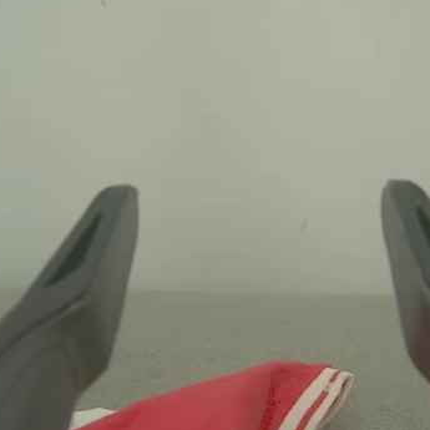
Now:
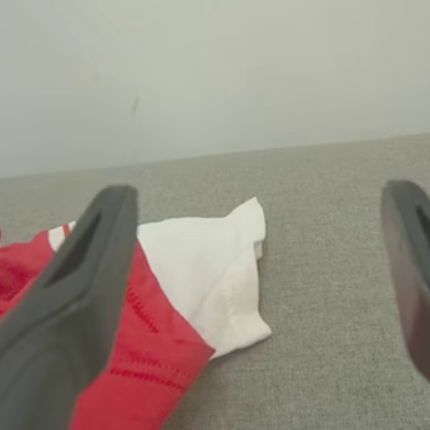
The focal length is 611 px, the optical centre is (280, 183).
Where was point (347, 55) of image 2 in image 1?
out of view
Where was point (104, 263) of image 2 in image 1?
on the gripper
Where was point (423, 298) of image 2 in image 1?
on the gripper
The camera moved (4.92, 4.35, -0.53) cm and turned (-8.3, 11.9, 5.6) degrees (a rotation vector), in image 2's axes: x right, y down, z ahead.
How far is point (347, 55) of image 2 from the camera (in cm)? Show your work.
Same point in image 1: out of view, so can't triangulate
Depth ~ 62.6 cm
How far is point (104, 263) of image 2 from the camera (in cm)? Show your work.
Same point in image 1: it moves with the camera, so can't triangulate
Depth ~ 9.2 cm
